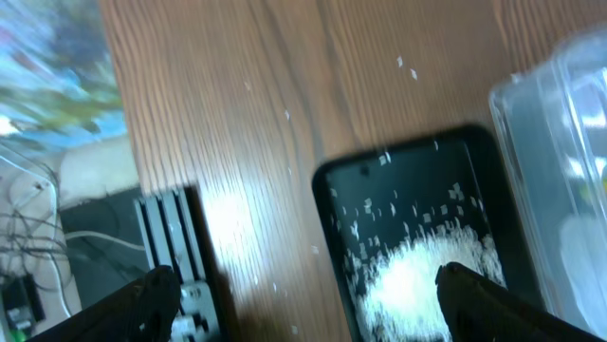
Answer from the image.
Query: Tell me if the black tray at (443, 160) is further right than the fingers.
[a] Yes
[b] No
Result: a
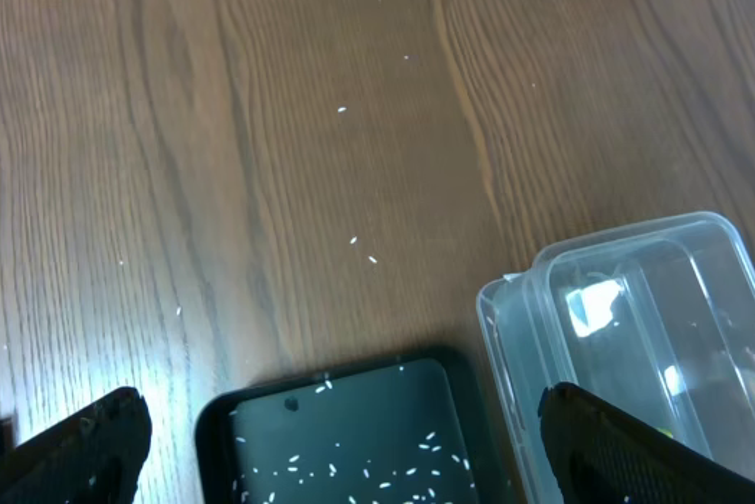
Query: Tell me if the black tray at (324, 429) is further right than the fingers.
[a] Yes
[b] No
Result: b
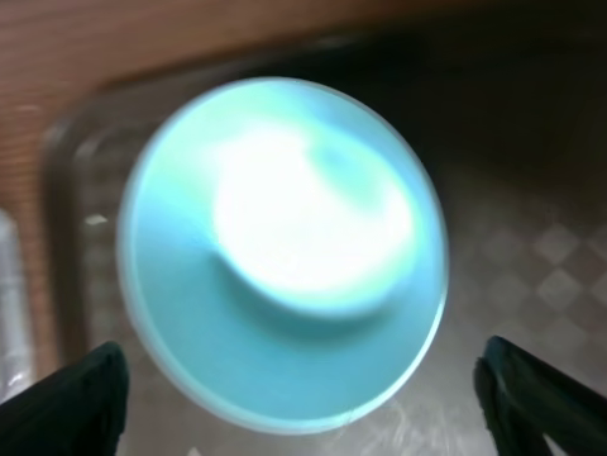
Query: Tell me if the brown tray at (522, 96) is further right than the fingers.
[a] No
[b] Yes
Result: b
